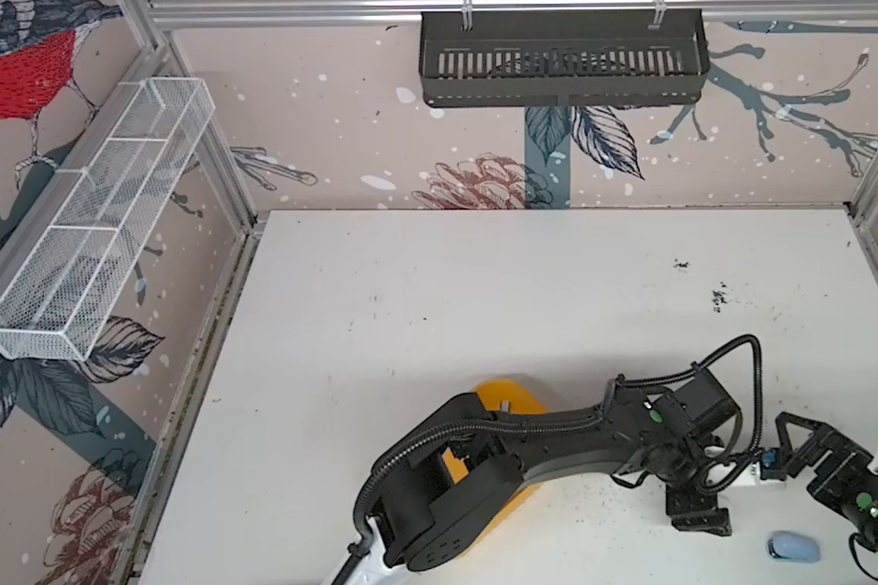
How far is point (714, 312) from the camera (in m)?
1.091
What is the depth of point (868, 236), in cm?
125.4
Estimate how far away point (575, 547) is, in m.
0.851
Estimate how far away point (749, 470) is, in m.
0.736
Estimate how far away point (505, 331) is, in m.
1.068
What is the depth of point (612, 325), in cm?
108.1
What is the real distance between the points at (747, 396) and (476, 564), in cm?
41.1
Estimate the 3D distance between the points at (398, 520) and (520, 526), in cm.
38.1
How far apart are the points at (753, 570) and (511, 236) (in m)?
0.668
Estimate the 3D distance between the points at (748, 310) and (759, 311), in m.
0.017
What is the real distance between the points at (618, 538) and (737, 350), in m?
0.311
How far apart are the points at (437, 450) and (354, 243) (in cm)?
74.1
